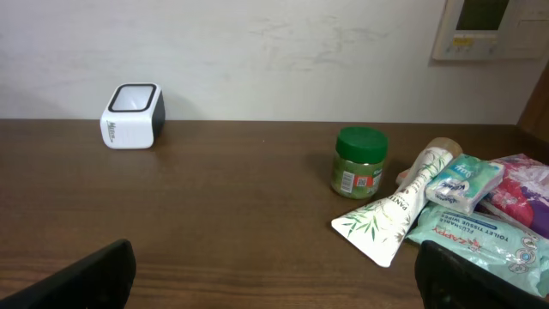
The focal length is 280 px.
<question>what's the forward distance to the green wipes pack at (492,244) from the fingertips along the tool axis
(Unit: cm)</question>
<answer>14.7 cm</answer>
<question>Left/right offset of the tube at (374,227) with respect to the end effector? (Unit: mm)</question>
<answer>Right 113 mm</answer>
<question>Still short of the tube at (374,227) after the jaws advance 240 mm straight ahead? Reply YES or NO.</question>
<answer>NO</answer>
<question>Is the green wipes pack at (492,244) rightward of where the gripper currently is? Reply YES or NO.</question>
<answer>YES</answer>
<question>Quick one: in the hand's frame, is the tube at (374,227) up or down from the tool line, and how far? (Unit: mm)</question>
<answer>Down 132 mm</answer>
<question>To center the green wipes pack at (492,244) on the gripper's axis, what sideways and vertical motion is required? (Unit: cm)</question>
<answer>Right 22.4 cm / down 13.0 cm</answer>
